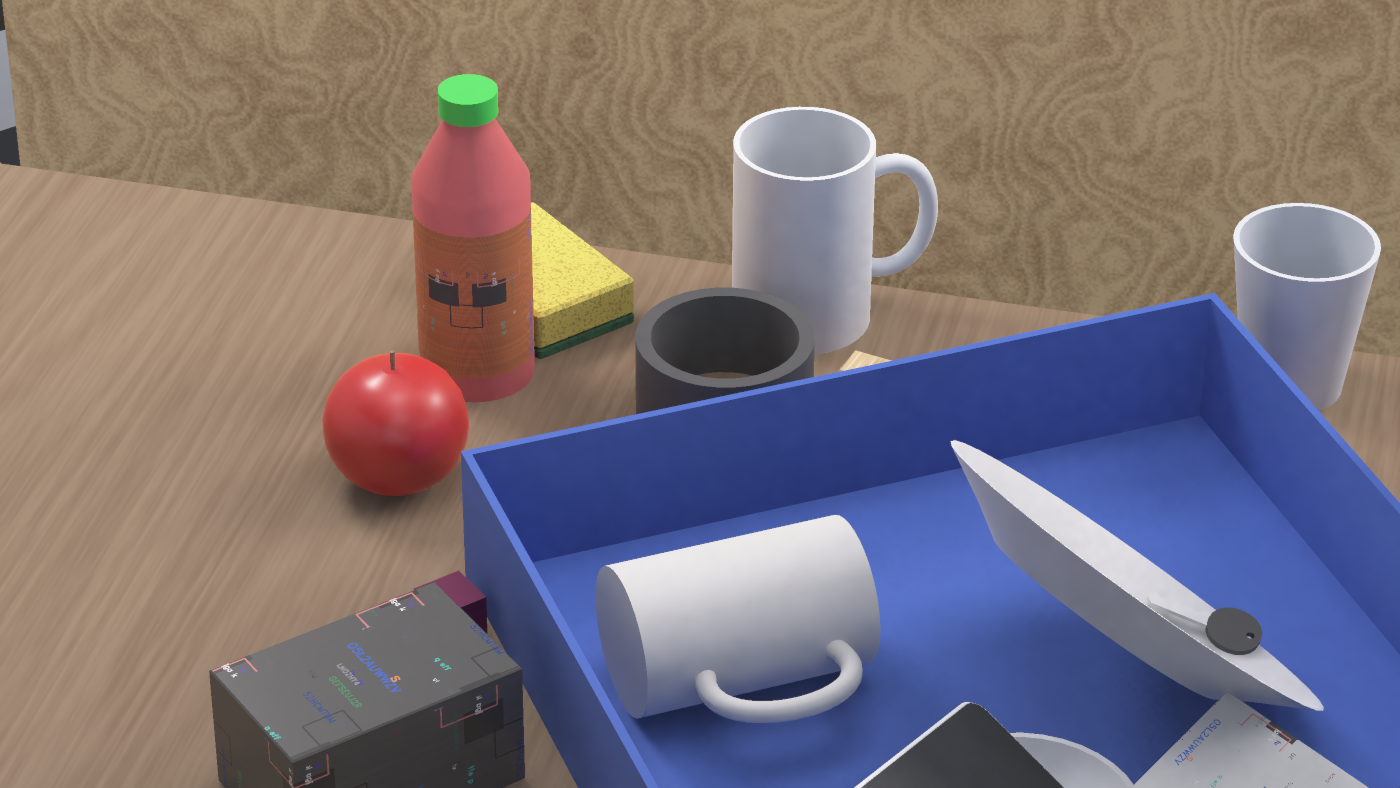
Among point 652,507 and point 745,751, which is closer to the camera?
point 745,751

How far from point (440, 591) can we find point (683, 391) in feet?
0.739

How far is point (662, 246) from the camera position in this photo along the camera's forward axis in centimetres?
244.5

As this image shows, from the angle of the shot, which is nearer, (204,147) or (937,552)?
(937,552)

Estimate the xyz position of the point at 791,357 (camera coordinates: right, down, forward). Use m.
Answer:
(0.046, -0.018, 1.951)

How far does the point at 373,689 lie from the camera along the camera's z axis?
1705mm

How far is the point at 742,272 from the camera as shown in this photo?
2.031m

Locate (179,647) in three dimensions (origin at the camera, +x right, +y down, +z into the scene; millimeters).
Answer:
(-247, 120, 1833)

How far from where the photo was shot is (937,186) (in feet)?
7.775

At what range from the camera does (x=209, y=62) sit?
245.0cm

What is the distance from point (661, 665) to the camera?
174.5 centimetres

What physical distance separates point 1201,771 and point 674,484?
1.108 feet

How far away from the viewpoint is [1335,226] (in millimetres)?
1994

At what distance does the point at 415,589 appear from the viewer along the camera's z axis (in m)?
1.830

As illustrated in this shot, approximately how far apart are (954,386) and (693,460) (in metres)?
0.139

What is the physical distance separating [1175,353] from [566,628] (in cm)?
40.2

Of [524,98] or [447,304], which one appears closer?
[447,304]
